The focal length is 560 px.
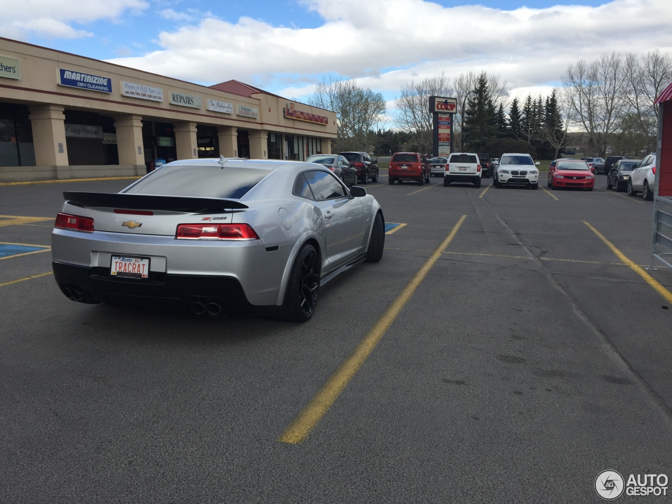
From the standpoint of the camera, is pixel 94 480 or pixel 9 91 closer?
pixel 94 480

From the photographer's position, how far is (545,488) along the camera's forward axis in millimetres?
2635

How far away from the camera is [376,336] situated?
484 cm

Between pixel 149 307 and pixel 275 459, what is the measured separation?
2074mm

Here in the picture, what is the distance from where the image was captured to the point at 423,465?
280 centimetres

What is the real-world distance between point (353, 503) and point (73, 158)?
31.8 meters

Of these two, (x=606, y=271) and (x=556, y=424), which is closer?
(x=556, y=424)

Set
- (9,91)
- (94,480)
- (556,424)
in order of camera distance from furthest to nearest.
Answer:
(9,91), (556,424), (94,480)

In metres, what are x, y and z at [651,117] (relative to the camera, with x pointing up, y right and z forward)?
(17.71, 41.46, 73.50)

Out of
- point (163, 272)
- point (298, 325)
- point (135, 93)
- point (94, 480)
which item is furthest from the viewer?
point (135, 93)

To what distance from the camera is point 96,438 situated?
3023 millimetres

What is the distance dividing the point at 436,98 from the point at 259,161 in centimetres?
5622

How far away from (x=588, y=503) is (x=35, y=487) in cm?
253

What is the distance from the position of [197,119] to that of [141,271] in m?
34.4

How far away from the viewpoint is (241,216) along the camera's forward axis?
14.3ft

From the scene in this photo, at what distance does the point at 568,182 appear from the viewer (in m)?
26.4

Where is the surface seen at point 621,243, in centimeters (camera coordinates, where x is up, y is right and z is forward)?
(16, 529, 1034)

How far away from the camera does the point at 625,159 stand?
2791cm

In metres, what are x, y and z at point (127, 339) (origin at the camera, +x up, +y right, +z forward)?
(-0.73, -1.72, 4.61)

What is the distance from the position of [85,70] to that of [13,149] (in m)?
5.14

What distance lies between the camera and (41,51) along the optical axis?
2484cm

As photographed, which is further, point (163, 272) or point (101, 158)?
point (101, 158)

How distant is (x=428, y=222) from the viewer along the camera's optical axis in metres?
13.3
